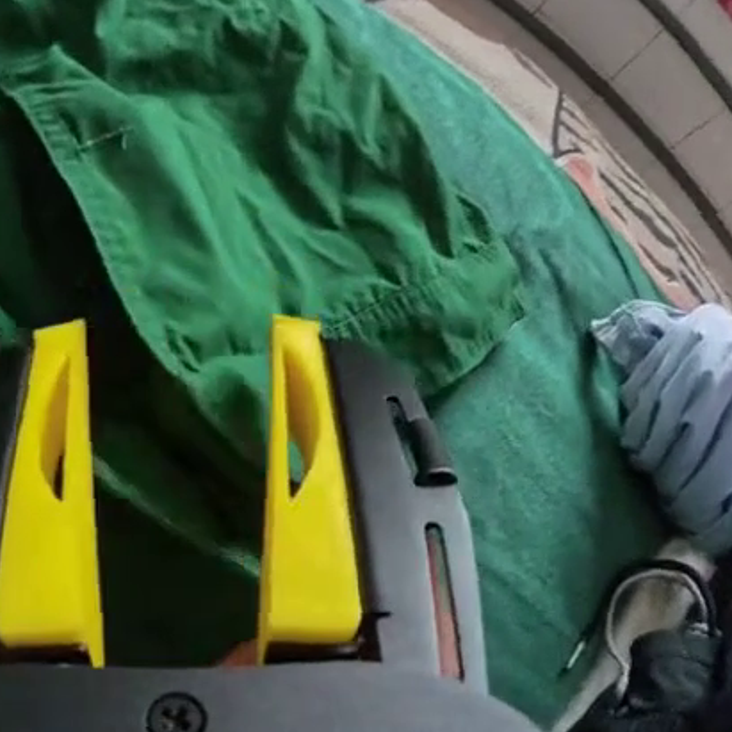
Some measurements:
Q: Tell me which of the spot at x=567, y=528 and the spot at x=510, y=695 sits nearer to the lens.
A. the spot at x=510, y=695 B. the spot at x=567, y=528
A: A
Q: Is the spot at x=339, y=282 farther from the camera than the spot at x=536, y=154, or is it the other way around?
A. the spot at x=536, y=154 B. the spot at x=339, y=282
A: A
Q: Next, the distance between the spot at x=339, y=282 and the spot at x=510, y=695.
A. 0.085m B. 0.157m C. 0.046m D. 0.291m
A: D
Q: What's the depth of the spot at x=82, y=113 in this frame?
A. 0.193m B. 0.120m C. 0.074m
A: A
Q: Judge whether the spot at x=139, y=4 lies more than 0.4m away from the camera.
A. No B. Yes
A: A
